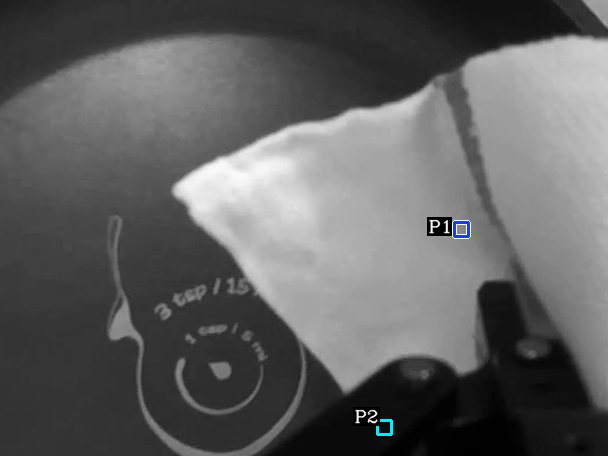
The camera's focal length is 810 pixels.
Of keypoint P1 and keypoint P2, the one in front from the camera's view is keypoint P2.
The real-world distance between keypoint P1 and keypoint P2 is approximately 7 centimetres.
